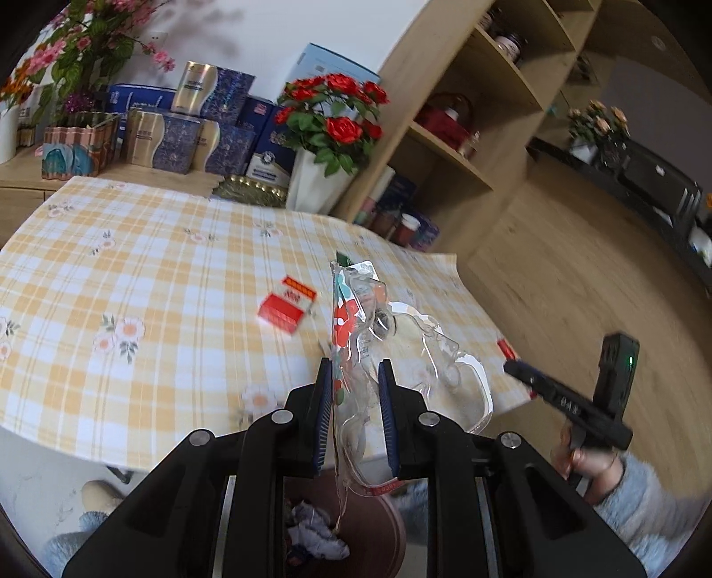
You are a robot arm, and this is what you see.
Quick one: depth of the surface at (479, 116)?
Along the camera's viewing axis, the surface at (479, 116) is 32.7 inches out.

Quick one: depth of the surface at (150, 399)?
Along the camera's viewing axis, the surface at (150, 399) is 7.8 inches out.

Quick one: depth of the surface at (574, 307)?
Along the camera's viewing axis, the surface at (574, 307) is 24.7 inches out.

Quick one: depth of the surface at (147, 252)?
Along the camera's viewing axis, the surface at (147, 252) is 12.8 inches out.

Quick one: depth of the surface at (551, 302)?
Along the camera's viewing axis, the surface at (551, 302) is 27.5 inches out.

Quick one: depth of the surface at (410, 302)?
Along the camera's viewing axis, the surface at (410, 302) is 23.8 inches out.

